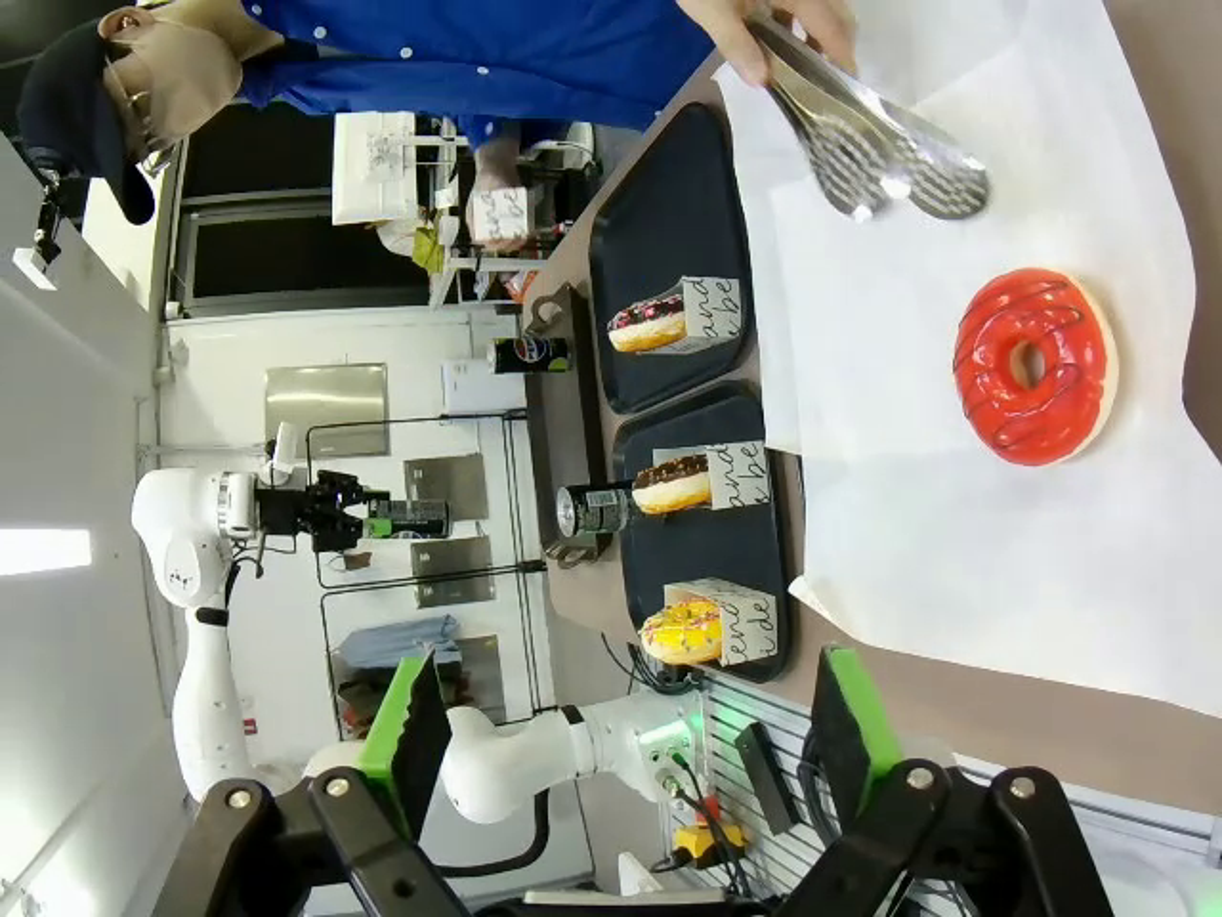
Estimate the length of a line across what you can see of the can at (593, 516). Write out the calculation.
True size ≈ 5.0 cm
Edges: (592, 486), (595, 534)
Size in the image = sqrt((595 - 592)^2 + (534 - 486)^2) = 48 px
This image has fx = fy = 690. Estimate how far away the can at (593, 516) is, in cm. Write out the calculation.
Distance = focal length * true size / size in the image = 690 * 5.0 / 48 = 71.9 cm
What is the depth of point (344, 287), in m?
4.40
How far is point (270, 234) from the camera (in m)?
4.26
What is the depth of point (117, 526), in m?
3.12
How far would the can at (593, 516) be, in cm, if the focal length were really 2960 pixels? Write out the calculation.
Distance = focal length * true size / size in the image = 2960 * 5.0 / 48 = 308.3 cm
